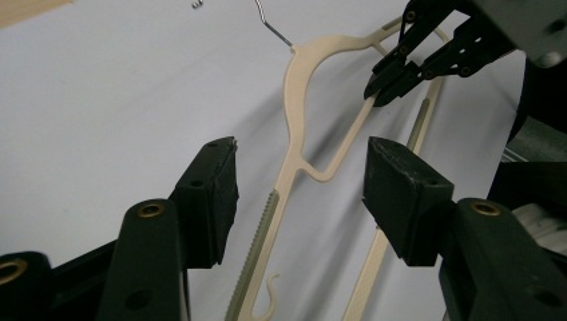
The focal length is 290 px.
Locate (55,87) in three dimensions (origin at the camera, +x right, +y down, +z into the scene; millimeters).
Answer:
(-215, -69, 272)

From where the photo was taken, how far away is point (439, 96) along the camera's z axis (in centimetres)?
34.7

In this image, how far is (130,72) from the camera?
295mm

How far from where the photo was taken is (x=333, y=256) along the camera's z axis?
0.226m

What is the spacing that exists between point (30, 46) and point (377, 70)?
1.124ft

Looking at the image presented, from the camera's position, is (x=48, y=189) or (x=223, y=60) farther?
(x=223, y=60)

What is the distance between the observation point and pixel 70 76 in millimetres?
281

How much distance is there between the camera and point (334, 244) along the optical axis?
0.758ft

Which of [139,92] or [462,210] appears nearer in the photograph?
[462,210]

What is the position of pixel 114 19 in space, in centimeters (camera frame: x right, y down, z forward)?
(-19.8, -16.5, 33.6)

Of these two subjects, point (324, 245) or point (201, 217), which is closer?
point (201, 217)

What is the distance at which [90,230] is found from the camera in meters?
0.208

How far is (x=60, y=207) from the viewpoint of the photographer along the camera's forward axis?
0.214m

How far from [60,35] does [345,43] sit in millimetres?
303

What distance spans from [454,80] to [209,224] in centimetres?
39.4

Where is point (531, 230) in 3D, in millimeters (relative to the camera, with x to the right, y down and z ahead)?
(277, 78, 321)

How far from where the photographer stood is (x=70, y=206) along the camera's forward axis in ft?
0.707

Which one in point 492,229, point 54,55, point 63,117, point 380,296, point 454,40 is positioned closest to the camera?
point 492,229

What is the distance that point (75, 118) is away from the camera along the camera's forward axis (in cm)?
25.7

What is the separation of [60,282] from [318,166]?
222 millimetres

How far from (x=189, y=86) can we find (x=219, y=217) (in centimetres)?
24.4

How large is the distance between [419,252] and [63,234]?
232mm

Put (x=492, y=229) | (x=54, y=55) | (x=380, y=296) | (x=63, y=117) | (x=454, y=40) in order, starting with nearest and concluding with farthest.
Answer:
(x=492, y=229) < (x=454, y=40) < (x=380, y=296) < (x=63, y=117) < (x=54, y=55)
